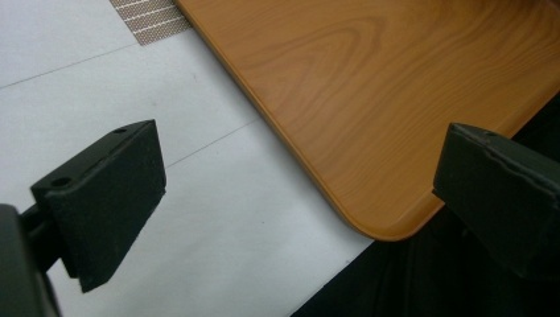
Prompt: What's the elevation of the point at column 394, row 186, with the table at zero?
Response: About 0 millimetres.

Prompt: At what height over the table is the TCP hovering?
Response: About 71 millimetres.

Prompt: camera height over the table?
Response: About 165 millimetres.

